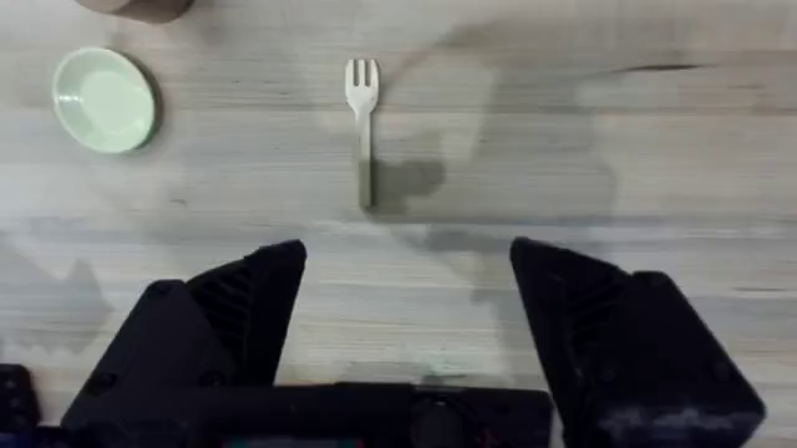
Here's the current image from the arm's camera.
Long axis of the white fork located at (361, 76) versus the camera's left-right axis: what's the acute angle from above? 90°.
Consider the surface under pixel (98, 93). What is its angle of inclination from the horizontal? 1°.
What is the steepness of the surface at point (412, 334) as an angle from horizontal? 0°.
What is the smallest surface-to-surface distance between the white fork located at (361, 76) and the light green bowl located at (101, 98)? 14.5 centimetres.
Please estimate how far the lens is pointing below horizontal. 73°.
